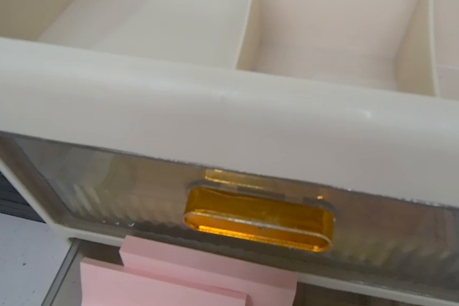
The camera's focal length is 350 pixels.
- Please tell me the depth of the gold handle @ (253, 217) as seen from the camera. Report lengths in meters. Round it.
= 0.11
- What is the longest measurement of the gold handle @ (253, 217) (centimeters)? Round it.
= 5
